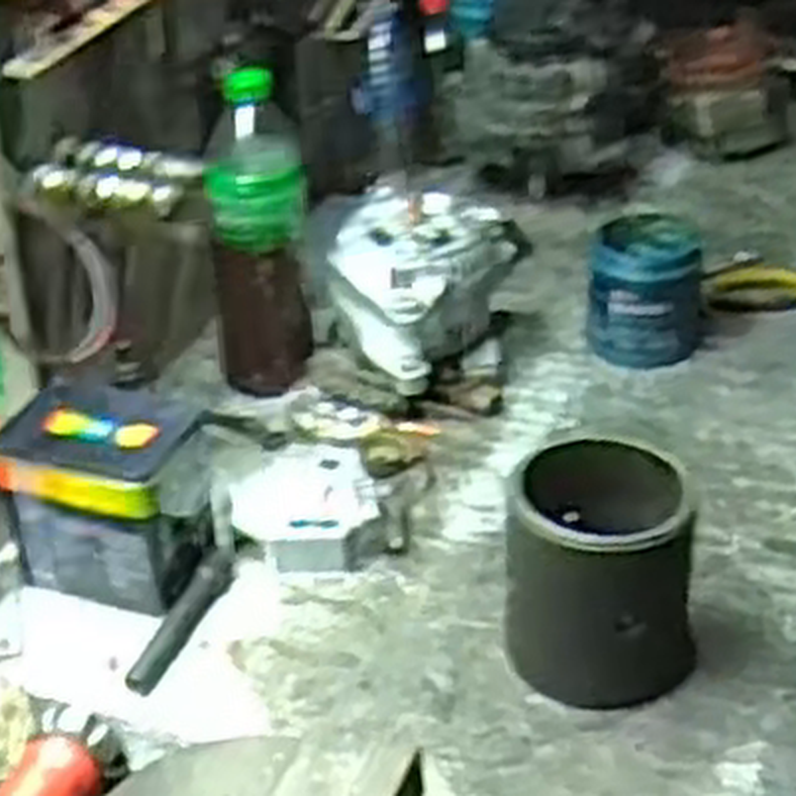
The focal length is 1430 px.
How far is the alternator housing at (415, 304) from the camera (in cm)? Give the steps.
Endpoints: (492, 206), (401, 394)
True size ≈ 17.3 cm
Size in the image = √((492 - 401)² + (394 - 206)²) = 209 px
Distance from the camera = focal length · true size / size in the image = 1430 · 17.3 / 209 = 118.4 cm
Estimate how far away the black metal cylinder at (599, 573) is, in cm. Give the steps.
Endpoints: (596, 438), (596, 710)
True size ≈ 17.0 cm
Size in the image = 710 - 438 = 272 px
Distance from the camera = focal length · true size / size in the image = 1430 · 17.0 / 272 = 89.4 cm
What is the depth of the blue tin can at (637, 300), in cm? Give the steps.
Endpoints: (644, 212), (644, 369)
True size ≈ 13.3 cm
Size in the image = 369 - 212 = 157 px
Distance from the camera = focal length · true size / size in the image = 1430 · 13.3 / 157 = 121.1 cm
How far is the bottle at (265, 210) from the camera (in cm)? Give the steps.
Endpoints: (252, 64), (265, 397)
True size ≈ 26.8 cm
Size in the image = √((265 - 252)² + (397 - 64)²) = 333 px
Distance from the camera = focal length · true size / size in the image = 1430 · 26.8 / 333 = 115.1 cm
